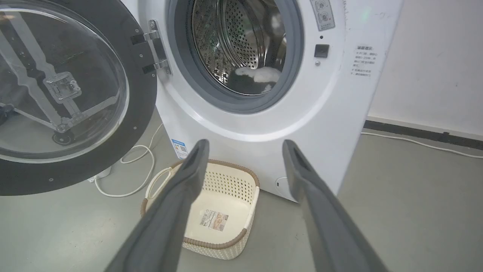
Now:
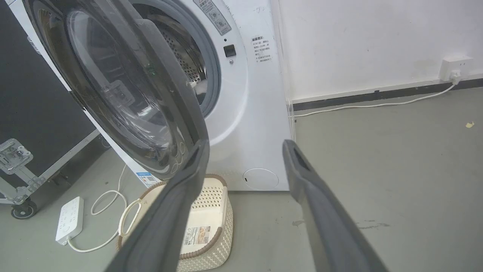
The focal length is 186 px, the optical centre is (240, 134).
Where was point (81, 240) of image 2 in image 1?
[107, 183]
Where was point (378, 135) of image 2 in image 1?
[433, 182]
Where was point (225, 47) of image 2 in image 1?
[317, 45]
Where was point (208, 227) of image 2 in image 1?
[226, 216]
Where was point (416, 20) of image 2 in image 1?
out of view
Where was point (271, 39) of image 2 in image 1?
[382, 54]
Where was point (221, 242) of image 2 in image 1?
[240, 242]
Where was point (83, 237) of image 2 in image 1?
[110, 181]
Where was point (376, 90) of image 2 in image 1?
[446, 132]
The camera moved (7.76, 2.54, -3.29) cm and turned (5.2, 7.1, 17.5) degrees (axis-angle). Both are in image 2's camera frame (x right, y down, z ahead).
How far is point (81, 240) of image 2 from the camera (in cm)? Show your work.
Same point in image 1: (107, 183)
Lens distortion: too large to triangulate
Depth by eye ≈ 71.1 cm
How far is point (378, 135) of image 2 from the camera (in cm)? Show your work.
Same point in image 1: (433, 182)
Lens distortion: too large to triangulate
Depth by eye ≈ 71.8 cm
